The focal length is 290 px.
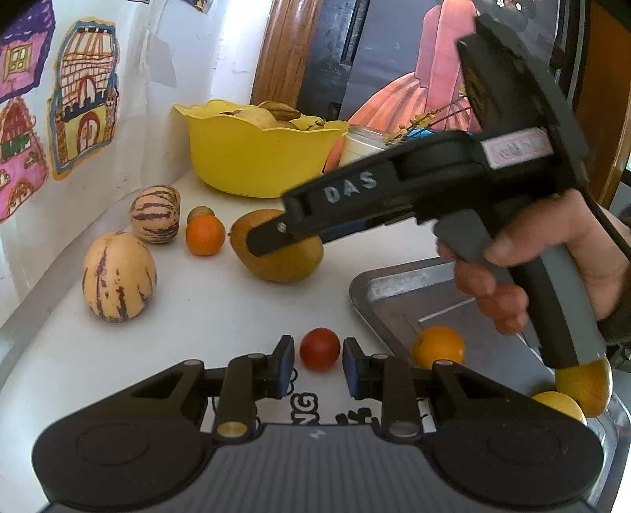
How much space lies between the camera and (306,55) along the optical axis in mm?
366

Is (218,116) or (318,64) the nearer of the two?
(218,116)

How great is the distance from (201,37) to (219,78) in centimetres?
10.8

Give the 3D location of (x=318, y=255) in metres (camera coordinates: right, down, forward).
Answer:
(0.001, -0.013, 0.211)

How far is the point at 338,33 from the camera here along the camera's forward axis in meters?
0.491

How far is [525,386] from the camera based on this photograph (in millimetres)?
178

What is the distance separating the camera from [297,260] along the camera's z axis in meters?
0.197

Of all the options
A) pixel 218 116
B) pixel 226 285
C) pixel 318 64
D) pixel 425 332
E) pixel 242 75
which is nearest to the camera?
pixel 425 332

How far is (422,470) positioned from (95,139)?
241mm

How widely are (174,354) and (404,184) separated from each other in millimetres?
144

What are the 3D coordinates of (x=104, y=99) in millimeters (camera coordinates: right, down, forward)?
(-151, -123, 138)

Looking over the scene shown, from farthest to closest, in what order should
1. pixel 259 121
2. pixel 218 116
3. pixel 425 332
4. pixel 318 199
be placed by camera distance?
1. pixel 259 121
2. pixel 218 116
3. pixel 425 332
4. pixel 318 199

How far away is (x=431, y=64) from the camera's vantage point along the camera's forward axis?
1.781 feet

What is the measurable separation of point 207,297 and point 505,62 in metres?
0.219

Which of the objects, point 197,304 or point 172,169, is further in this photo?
point 172,169

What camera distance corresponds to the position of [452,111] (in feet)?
2.030

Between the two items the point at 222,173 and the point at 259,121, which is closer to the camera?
the point at 259,121

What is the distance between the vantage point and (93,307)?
132 mm

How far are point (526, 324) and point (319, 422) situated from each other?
0.401 ft

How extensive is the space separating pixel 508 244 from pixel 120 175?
27.8 centimetres

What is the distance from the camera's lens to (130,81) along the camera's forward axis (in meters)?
0.161

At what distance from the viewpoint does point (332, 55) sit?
525 mm

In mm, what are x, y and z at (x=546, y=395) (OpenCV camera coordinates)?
(130, 69, 118)
